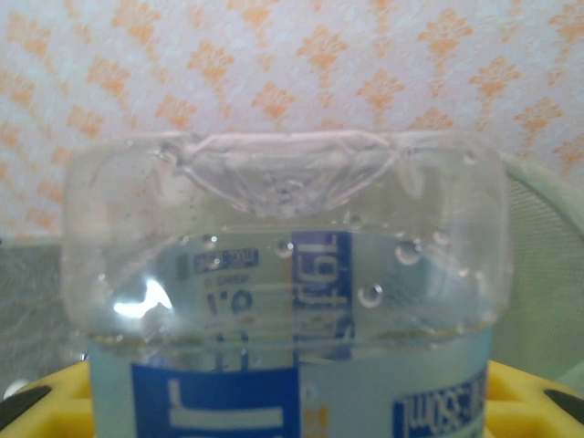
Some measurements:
Prompt: Given the point at <498, 49> and the point at <18, 295>, return the one farther from the camera.
Response: The point at <18, 295>.

Prompt: Depth estimate for the point at <406, 79>, please. Measure in m.
Response: Approx. 0.456m.

Prompt: Would you say the point at <233, 37> or the point at <6, 256> is farther from the camera?
Response: The point at <6, 256>.

